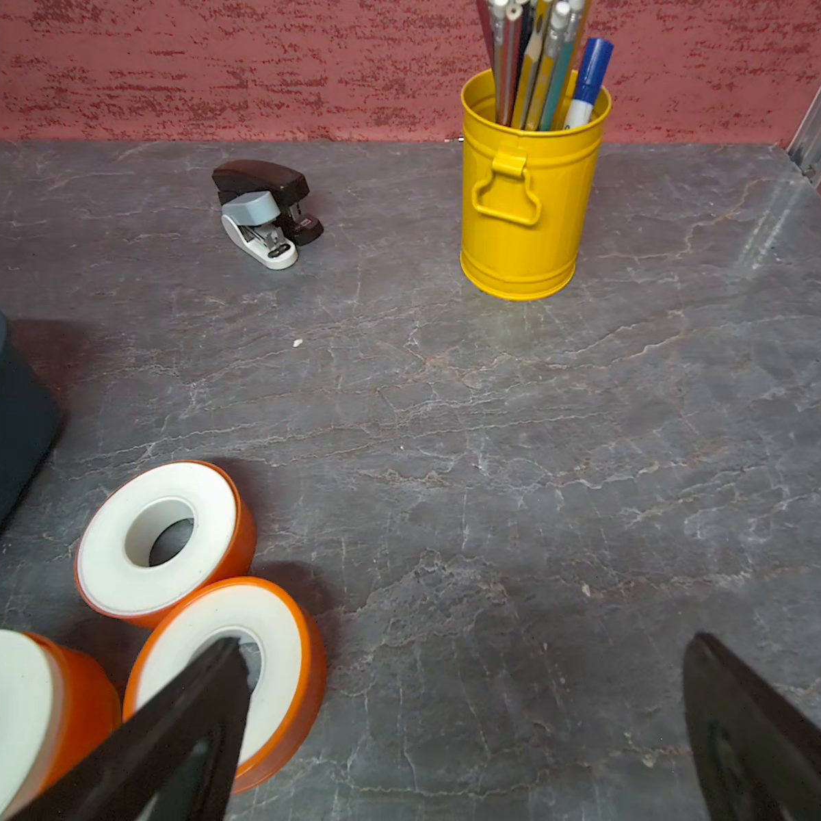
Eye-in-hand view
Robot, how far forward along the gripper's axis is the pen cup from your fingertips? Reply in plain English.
The forward distance from the fingertips along the tool axis to the pen cup is 233 mm.

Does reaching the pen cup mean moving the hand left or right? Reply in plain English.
In this image, the pen cup sits on the gripper's right.

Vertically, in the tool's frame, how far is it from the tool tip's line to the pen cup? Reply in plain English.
According to the wrist camera, the pen cup sits relative to the claw's center line at 79 mm up.

